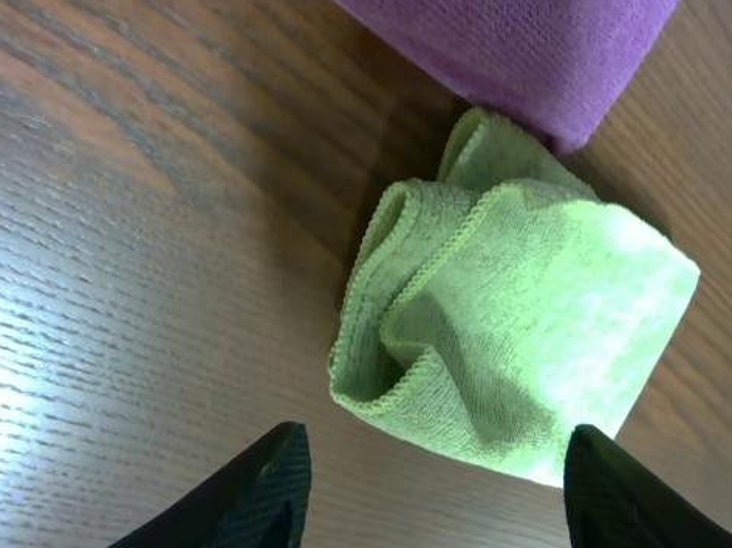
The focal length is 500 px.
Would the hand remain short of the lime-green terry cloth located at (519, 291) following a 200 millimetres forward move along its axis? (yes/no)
no
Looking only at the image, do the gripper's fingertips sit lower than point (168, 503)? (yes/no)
No.
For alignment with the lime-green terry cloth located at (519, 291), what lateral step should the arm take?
My estimate is 3.3 centimetres right.
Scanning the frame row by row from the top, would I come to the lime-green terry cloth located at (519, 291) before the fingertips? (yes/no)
Yes.
